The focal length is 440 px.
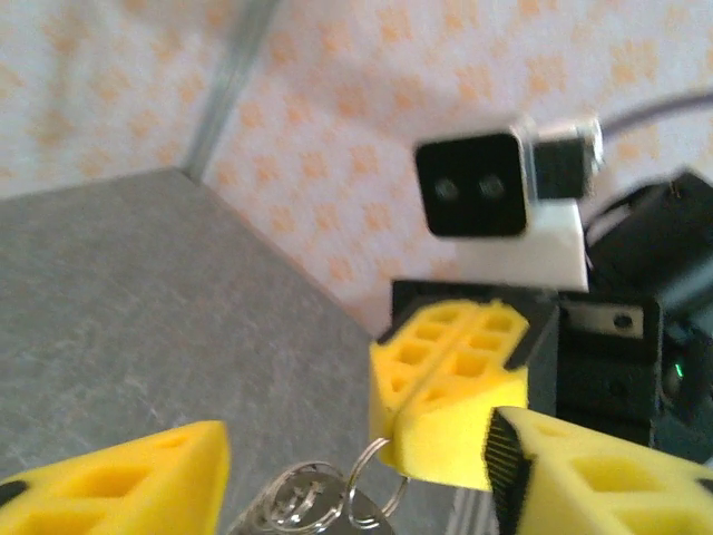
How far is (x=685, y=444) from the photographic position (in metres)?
0.217

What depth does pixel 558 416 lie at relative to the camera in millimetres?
163

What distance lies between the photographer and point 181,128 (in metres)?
0.749

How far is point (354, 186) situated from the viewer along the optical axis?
0.729 meters

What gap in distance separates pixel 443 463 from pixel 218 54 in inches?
29.35

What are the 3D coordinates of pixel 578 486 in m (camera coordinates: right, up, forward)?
(0.032, -0.030, 0.061)

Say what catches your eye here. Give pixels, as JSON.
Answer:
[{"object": "keyring", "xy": [379, 478]}, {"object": "silvery key", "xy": [292, 497]}]

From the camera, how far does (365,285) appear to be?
78.3 centimetres

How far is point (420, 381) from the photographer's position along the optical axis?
12.0 cm

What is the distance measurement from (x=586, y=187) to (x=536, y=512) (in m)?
0.119

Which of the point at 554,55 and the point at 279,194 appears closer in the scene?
the point at 554,55

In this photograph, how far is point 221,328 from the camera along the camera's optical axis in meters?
0.594

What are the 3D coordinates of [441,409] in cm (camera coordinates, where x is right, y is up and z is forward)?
(2.2, -3.5, 10.8)

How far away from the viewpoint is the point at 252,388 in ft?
1.806

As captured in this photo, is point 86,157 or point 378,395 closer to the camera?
point 378,395

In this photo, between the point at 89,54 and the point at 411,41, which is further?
the point at 411,41

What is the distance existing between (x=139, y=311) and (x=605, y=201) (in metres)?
0.623

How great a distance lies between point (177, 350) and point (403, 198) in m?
0.400
